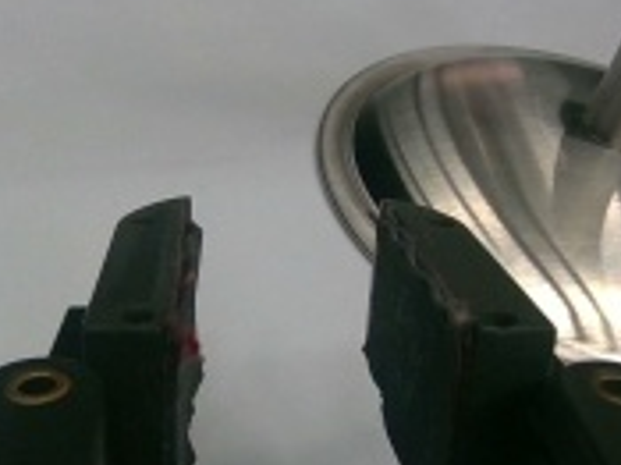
In this photo, of the spot at pixel (267, 441) and the spot at pixel (154, 5), the more distant one is the spot at pixel (154, 5).
In this photo, of the spot at pixel (502, 76) and the spot at pixel (306, 374), the more distant one is the spot at pixel (502, 76).
In this photo, of the spot at pixel (267, 367) and the spot at pixel (445, 385), the more distant one is the spot at pixel (267, 367).
As the crow flies, the spot at pixel (267, 367) to the spot at pixel (154, 5) is 16 cm.
The camera is separated from the spot at pixel (8, 140) by 19 cm.
The distance separating the spot at pixel (445, 385) and the spot at pixel (267, 441) is roughly 7 cm.
Straight-line distance, the spot at pixel (306, 374) to the spot at pixel (502, 76): 14 cm.
